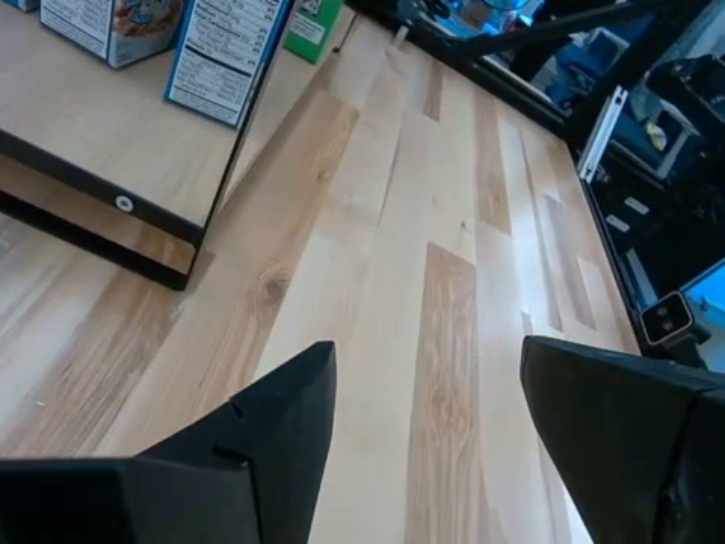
On which side, left or right, of the fingers is the box at column 124, row 29?
[A] right
[B] left
B
How far vertically does the box at column 124, row 29 sit from the gripper's forward line, in the gripper's own frame?
[A] 8.6 cm up
[B] 8.6 cm down
A
Robot, how far forward along the approach axis is the box at column 124, row 29 from your fingertips?
[A] 15.3 cm
[B] 3.8 cm
[C] 7.6 cm
[D] 1.9 cm
A
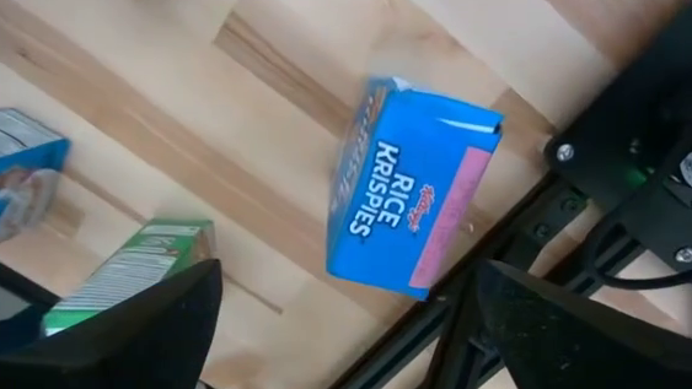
On which side, left or right, of the fingers is the green cereal box at column 172, row 243?
[A] left
[B] right
A
Robot, how far forward along the approach axis is the green cereal box at column 172, row 243 from your fingertips?
[A] 6.6 cm
[B] 12.1 cm
B
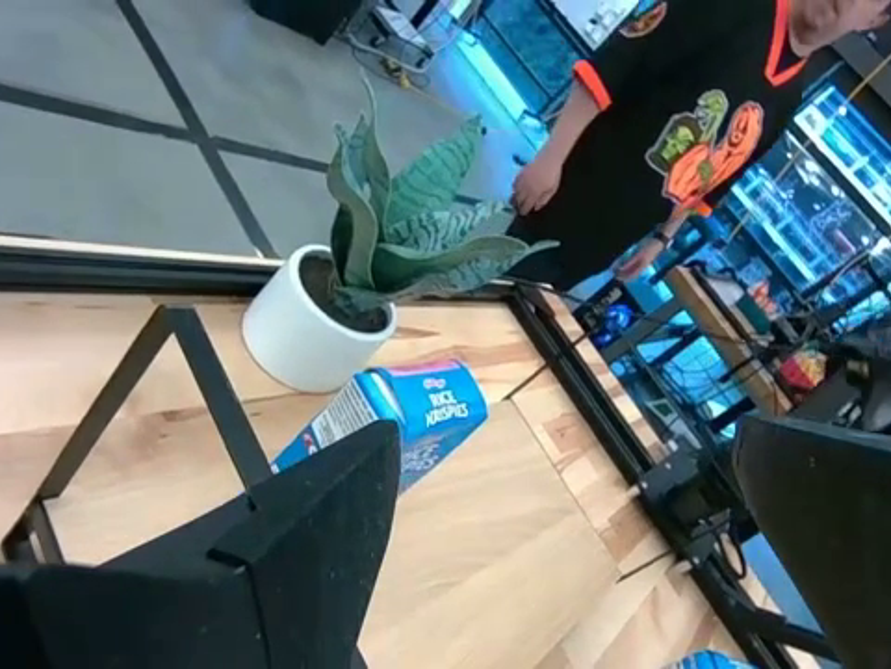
On which side, left or right, of the fingers is the box at column 424, row 396?
[A] left
[B] right
A
Robot, how far forward along the approach axis is the potted plant at column 407, row 251 from your fingertips?
[A] 46.3 cm
[B] 10.5 cm
[C] 17.2 cm
[D] 28.2 cm
D
